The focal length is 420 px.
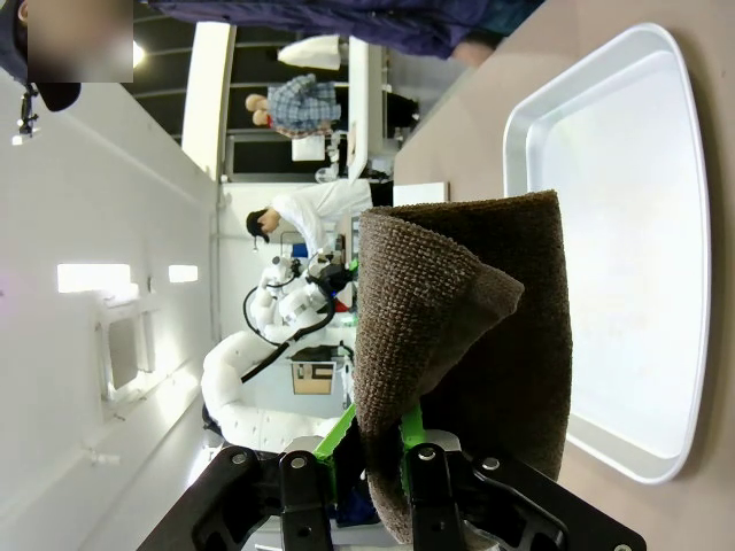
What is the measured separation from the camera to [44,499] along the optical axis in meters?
1.54

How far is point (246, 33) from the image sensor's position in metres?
5.73

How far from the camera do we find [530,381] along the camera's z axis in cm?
13.8

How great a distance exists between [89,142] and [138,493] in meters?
2.66

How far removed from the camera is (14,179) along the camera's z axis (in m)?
1.56

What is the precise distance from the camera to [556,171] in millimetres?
418

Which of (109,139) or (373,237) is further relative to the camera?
(109,139)

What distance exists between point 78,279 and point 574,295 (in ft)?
9.18

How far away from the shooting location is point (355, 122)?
2.04 m

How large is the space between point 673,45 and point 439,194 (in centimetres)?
57.7

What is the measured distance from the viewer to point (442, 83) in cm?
322.9

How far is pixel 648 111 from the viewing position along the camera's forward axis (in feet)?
0.87

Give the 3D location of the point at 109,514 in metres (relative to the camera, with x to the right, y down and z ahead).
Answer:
(-1.776, 1.591, 2.167)

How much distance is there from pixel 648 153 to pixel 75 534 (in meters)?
2.92

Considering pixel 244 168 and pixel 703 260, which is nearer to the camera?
pixel 703 260

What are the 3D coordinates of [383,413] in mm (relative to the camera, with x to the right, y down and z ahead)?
(4, 37, 116)

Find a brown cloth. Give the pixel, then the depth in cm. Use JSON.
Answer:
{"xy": [459, 333], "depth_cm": 11.8}

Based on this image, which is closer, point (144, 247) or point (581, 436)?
point (581, 436)
